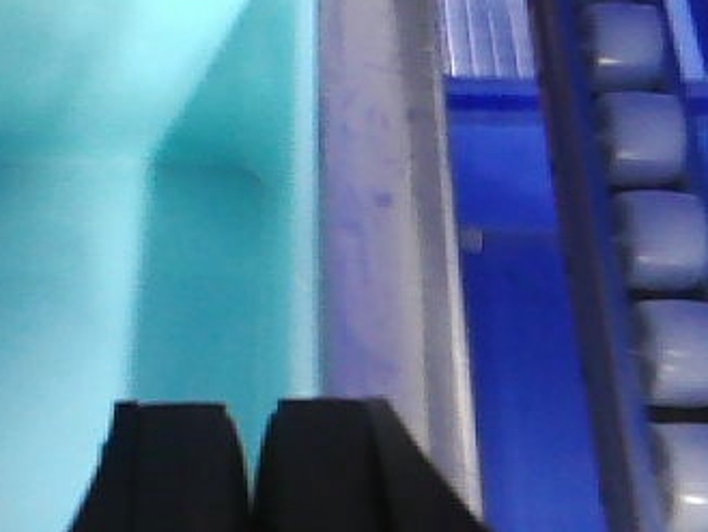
What's the distance from my viewpoint to the point at (x=666, y=462)? Reply in plain English. Its depth is about 0.310m.
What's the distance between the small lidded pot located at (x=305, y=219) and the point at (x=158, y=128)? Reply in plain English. The camera can't see the small lidded pot from here.
Which is nearer in depth, the point at (x=280, y=487) or the point at (x=89, y=382)? Reply in plain English. The point at (x=280, y=487) is closer to the camera.
What's the distance between the steel strip located at (x=381, y=201) and the point at (x=388, y=373)? Reply in plain English. Estimated: 0.048m.
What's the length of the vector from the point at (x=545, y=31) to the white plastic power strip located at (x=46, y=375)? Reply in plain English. No white plastic power strip in view, so I can't say.
